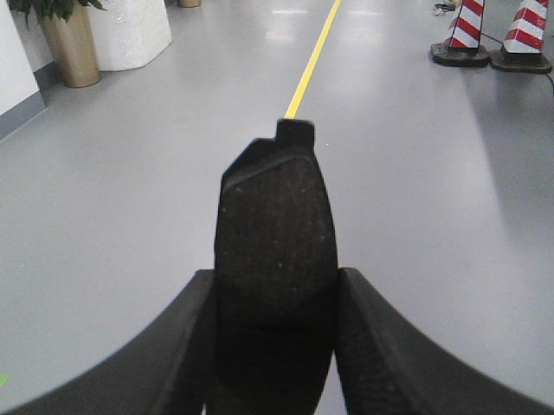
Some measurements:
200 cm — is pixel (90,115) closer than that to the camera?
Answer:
nope
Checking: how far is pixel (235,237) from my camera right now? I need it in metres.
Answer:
0.122 m
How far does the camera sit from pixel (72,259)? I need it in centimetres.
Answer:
155.6 cm
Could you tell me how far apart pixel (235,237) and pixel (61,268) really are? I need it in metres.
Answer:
1.608 m
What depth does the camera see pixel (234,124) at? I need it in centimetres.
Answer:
234.9 cm
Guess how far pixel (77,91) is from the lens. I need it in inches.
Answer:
109.9 in
